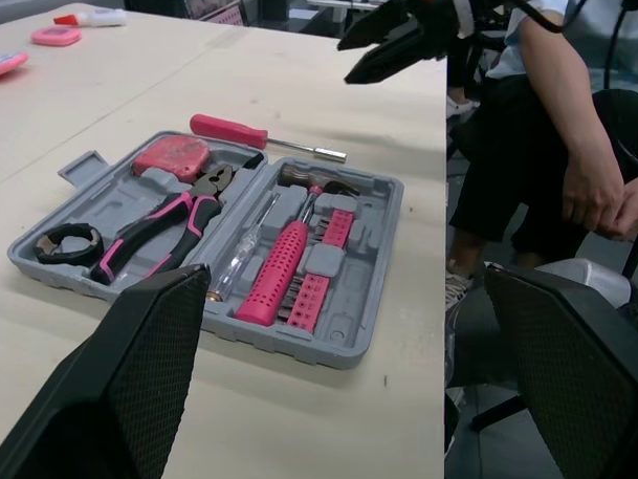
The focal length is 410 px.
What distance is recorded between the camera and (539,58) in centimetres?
78.1

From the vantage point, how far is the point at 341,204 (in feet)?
1.111

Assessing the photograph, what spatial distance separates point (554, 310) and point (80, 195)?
340mm

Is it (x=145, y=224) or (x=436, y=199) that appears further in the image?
(x=436, y=199)

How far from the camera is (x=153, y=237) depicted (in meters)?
0.301

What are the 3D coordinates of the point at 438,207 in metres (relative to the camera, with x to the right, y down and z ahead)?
(0.109, -0.029, 0.380)

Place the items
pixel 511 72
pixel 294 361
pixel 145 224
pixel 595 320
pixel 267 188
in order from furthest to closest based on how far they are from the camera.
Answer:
pixel 511 72 → pixel 267 188 → pixel 145 224 → pixel 294 361 → pixel 595 320

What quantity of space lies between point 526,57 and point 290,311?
80.2 centimetres

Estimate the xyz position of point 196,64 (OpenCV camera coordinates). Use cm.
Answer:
(-19.3, -27.4, 63.9)

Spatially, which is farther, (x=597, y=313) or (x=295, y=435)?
(x=295, y=435)

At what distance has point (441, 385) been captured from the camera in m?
0.237

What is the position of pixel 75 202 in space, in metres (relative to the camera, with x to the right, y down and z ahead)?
(-0.189, -0.028, 0.315)

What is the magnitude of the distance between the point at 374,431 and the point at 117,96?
1.667ft

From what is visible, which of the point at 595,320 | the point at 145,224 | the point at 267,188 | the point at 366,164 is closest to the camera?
the point at 595,320

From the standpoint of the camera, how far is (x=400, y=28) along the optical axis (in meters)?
0.390

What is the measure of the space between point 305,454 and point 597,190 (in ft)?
2.634

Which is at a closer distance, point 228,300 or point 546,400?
point 546,400

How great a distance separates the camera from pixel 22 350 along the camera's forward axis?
230 mm

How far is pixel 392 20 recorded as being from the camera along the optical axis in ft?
1.292

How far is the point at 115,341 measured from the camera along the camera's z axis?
6.3 centimetres

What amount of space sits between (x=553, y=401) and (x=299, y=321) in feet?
0.581

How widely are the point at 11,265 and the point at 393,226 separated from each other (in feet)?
0.906

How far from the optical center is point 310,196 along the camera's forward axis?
0.350m
